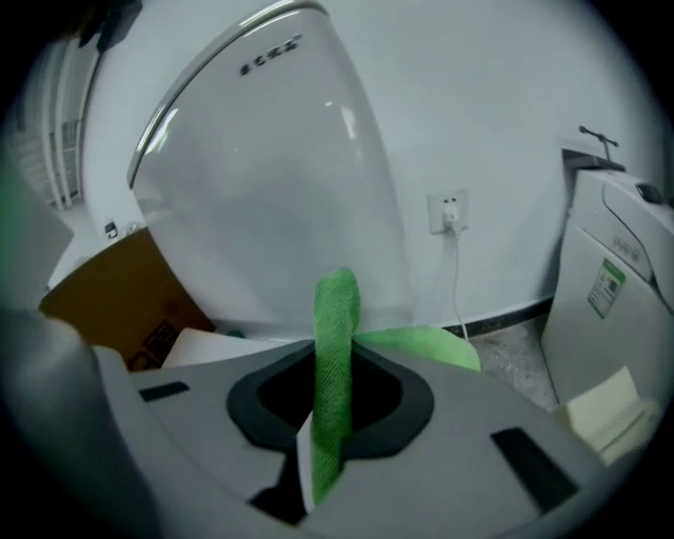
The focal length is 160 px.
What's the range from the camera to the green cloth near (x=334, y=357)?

Its depth is about 8.5 cm.

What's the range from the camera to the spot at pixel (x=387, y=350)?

Its depth is about 8.4 cm.

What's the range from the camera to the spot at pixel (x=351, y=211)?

Its depth is about 10.7 cm.

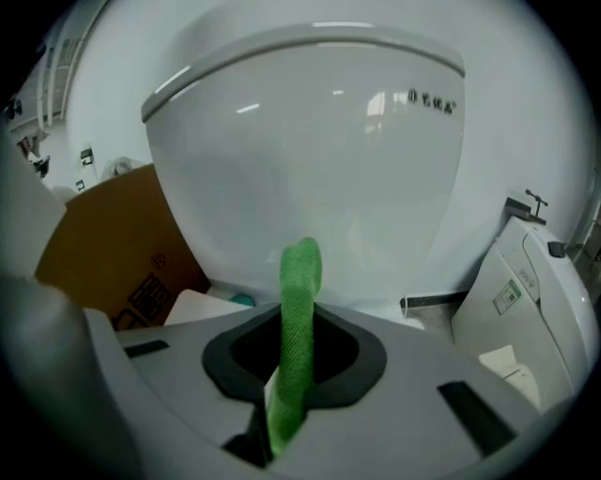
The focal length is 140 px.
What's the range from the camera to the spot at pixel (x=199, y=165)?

Its depth is about 11.9 cm.

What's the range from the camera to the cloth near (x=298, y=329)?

Its depth is about 8.1 cm.

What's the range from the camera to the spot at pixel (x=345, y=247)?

Its depth is about 14.6 cm.

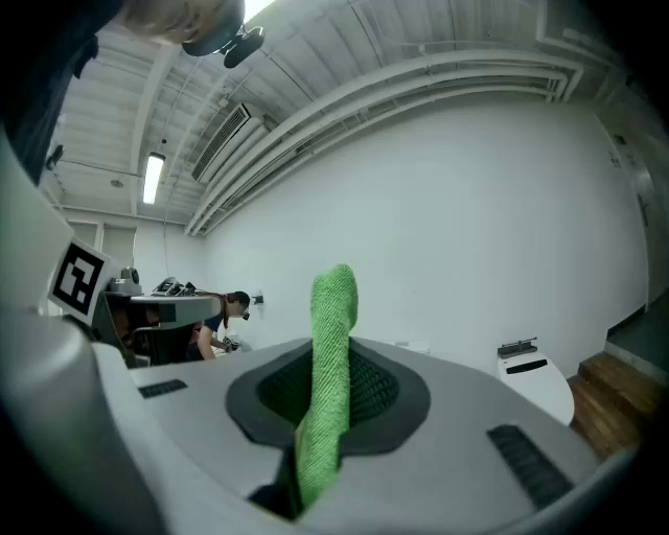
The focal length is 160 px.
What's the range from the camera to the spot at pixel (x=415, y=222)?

Its depth is about 109.0 cm.

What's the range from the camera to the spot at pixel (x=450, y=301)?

Its depth is about 93.9 cm.

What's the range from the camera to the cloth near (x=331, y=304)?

Its depth is about 9.8 cm.

